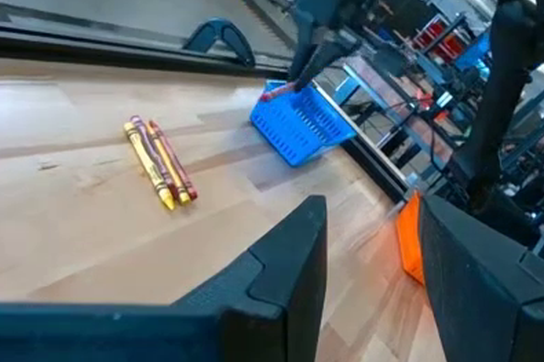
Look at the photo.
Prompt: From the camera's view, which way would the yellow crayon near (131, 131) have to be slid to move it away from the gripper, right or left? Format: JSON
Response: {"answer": "left"}

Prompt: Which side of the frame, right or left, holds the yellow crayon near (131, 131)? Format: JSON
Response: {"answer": "left"}

